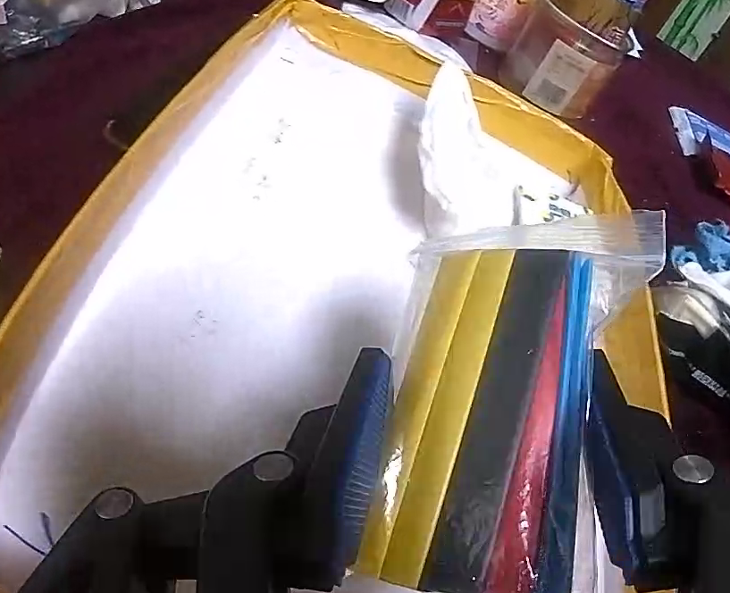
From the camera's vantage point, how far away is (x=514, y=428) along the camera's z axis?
0.096 meters

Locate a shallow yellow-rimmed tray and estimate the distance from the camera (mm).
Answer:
(68, 246), 155 mm

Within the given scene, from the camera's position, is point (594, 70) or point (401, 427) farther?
point (594, 70)

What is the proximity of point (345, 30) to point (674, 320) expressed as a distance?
0.790 ft

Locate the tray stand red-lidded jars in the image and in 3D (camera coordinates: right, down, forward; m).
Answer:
(591, 18), at (0.156, -0.198, 0.330)

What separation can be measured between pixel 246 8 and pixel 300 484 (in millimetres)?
346

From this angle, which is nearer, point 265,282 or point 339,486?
point 339,486

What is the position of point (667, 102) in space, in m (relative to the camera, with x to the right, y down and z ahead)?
(0.338, -0.217, 0.523)

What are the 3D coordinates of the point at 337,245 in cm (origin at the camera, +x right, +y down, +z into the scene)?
(-1.2, -2.2, 23.8)

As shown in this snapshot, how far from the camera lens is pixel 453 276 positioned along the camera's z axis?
122 mm

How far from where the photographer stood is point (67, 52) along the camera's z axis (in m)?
0.259

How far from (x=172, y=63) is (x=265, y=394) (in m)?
0.201

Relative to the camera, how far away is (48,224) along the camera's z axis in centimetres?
20.3

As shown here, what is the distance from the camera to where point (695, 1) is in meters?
1.107

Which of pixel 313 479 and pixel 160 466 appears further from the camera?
pixel 160 466

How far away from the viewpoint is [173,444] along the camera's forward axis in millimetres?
169

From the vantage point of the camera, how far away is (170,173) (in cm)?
21.7

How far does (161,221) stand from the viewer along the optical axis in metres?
0.207
